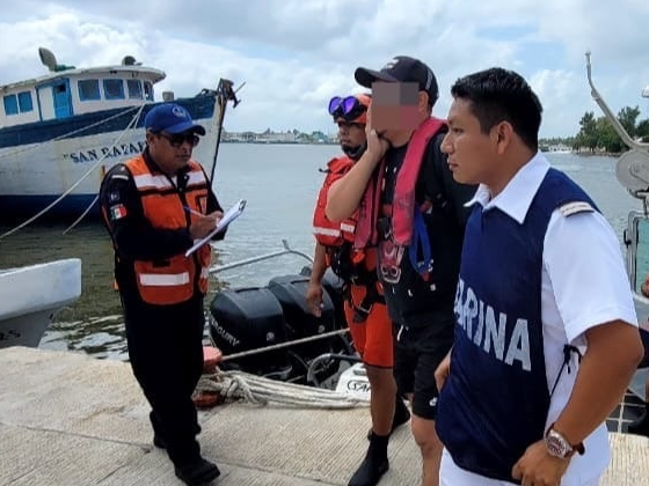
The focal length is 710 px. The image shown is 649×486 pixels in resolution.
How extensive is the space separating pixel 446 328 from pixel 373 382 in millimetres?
794

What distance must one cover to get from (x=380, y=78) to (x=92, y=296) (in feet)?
46.6

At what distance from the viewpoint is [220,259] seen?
66.0ft

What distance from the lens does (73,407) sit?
4.43 meters

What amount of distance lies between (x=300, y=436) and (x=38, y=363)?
2485 mm

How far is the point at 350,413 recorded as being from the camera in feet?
13.2

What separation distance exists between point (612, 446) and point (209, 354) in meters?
2.48

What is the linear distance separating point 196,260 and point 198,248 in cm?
13

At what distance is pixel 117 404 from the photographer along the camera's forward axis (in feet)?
14.5

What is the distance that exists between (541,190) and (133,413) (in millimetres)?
3277

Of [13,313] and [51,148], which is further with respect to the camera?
[51,148]

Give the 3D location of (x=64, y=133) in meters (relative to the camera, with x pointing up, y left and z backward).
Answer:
(3.60, 8.32, -25.24)

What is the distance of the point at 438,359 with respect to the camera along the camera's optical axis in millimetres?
2329

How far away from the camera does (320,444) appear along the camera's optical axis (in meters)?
3.60

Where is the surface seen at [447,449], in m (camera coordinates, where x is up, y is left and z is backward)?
(-0.52, -0.31, -1.75)

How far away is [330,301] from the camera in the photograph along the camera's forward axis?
6662 millimetres

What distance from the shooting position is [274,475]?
3305mm

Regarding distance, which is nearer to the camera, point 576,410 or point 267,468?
point 576,410

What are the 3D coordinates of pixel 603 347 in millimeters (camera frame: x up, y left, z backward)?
(-218, -576, -1386)

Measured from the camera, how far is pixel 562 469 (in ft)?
4.80

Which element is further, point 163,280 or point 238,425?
point 238,425

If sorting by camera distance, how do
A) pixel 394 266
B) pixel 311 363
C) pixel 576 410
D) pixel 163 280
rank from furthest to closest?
pixel 311 363, pixel 163 280, pixel 394 266, pixel 576 410

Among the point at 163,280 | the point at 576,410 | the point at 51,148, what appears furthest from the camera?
the point at 51,148
